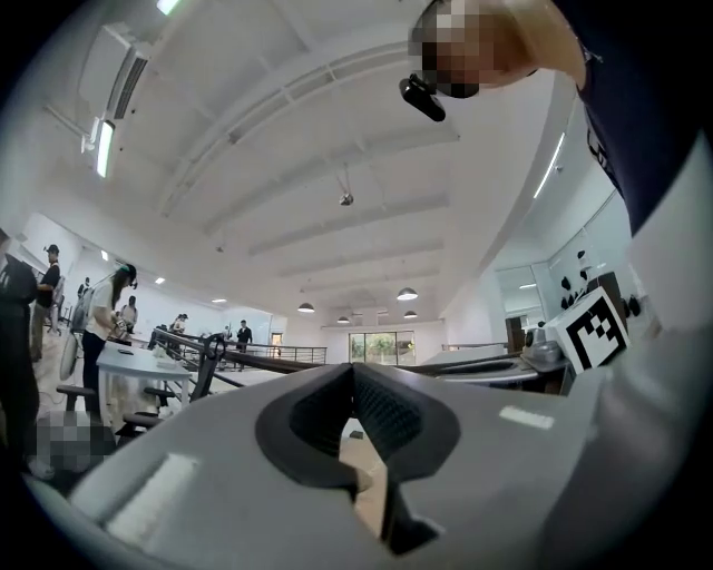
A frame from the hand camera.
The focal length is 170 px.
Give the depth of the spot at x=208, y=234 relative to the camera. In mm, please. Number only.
3375
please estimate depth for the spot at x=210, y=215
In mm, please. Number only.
2976
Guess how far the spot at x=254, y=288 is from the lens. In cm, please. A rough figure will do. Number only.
474
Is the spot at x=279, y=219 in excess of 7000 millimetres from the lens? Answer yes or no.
no
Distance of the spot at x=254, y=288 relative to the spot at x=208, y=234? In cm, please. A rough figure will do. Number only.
205
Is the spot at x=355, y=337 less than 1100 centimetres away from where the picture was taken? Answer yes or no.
yes
